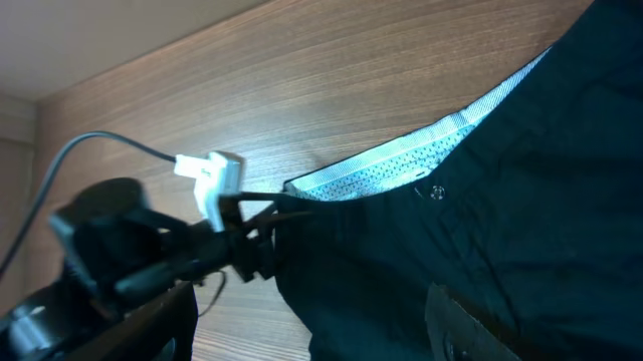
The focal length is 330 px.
Input: Forward distance along the gripper's axis, fingertips to the black fabric at (527,240)? Reply in plain English.
Output: It's 0.184 m.
Input: Does the black fabric at (527,240) sit on the left-hand side of the gripper in this picture? Yes or no?
Output: No
